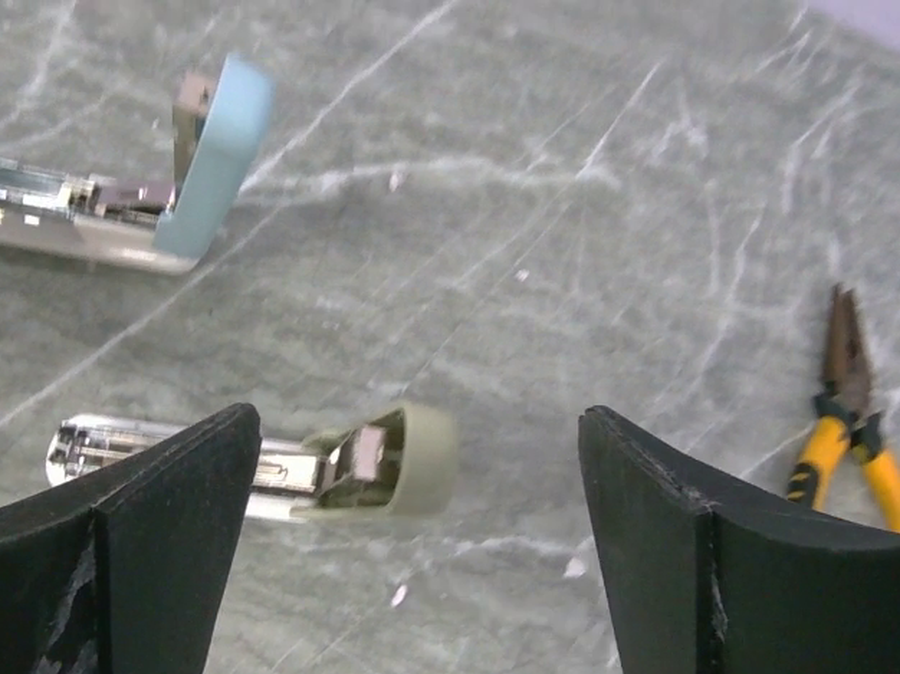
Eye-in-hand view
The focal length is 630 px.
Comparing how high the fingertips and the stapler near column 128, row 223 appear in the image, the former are lower.
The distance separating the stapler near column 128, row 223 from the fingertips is 16.4 cm.
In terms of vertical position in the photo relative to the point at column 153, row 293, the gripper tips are further down.
